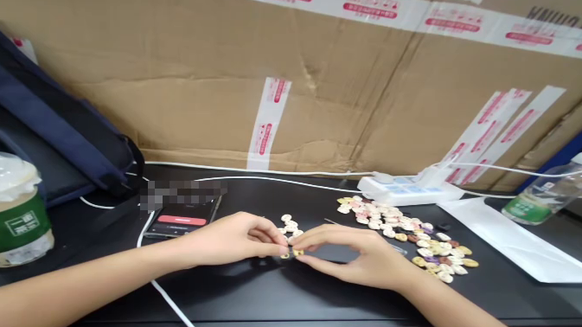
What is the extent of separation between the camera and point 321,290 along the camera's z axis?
0.936 ft

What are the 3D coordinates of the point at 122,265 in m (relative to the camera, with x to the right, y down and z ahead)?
(-0.136, 0.106, 0.192)

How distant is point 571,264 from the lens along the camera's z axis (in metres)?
0.42

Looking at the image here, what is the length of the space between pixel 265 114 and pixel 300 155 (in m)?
0.13

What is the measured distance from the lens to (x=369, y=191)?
0.54m

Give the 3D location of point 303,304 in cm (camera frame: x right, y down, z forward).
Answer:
(1.6, 20.8, 27.7)

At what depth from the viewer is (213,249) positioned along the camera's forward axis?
0.23 metres

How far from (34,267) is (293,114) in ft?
1.60

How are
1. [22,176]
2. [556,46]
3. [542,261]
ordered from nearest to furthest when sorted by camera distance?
[22,176], [542,261], [556,46]

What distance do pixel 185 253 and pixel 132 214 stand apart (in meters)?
0.19

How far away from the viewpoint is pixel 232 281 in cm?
28.1

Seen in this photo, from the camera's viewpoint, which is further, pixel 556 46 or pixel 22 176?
pixel 556 46

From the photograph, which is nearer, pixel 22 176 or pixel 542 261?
pixel 22 176

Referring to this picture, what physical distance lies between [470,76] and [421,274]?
464 millimetres

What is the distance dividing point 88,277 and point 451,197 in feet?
2.04

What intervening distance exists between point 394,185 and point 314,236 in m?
0.30

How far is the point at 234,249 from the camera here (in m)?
0.24

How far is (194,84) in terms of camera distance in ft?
1.61

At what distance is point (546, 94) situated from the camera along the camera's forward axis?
1.957ft

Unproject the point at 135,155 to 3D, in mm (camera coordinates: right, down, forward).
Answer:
(-268, -18, 459)

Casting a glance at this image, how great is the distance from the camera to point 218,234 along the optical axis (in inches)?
9.55

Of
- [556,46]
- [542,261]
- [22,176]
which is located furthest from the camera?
[556,46]
